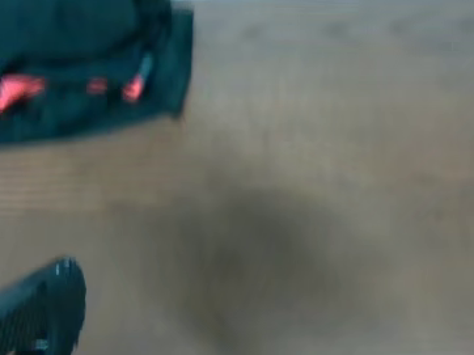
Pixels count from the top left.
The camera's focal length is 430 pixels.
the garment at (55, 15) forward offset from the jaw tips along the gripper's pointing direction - 30.9 cm.
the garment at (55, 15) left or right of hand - Left.
